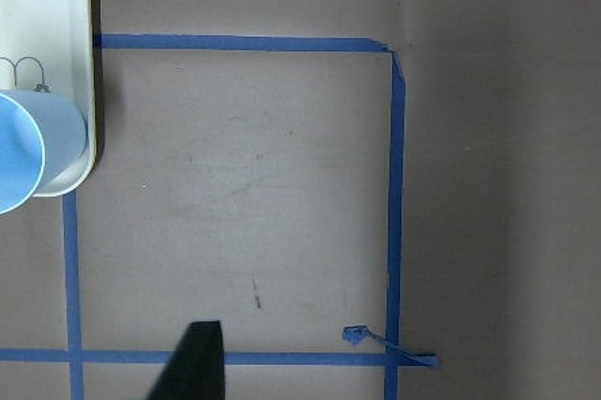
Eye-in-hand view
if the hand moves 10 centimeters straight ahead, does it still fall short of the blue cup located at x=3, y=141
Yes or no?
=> Yes
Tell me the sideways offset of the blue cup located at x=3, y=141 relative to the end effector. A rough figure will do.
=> 27 centimeters left
